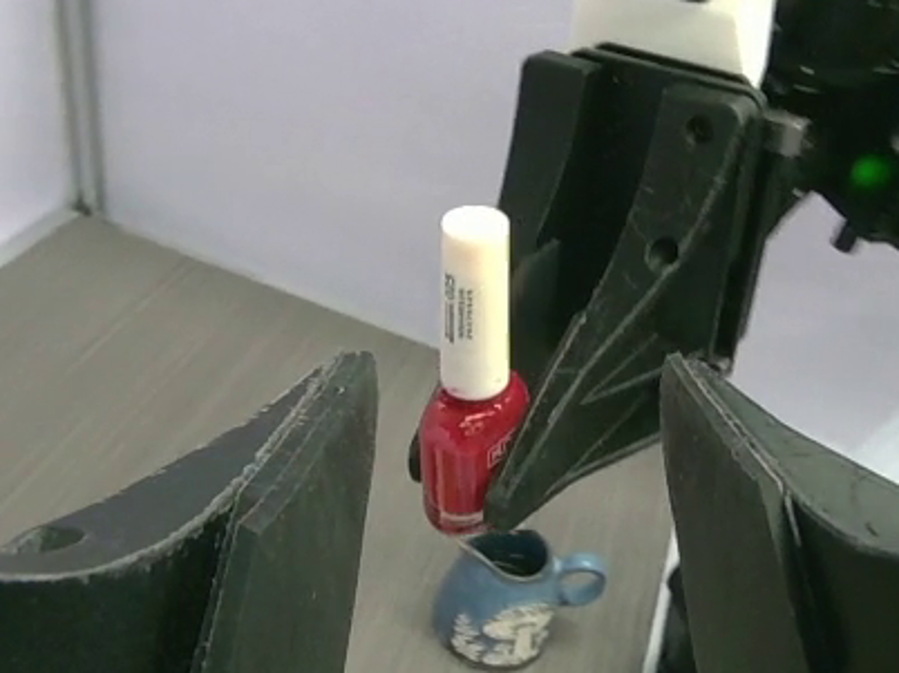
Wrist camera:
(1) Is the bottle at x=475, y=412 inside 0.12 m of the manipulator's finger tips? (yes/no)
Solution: yes
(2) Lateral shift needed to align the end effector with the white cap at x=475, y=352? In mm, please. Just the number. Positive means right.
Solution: -11
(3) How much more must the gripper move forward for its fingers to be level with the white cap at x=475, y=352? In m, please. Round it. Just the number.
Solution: 0.03
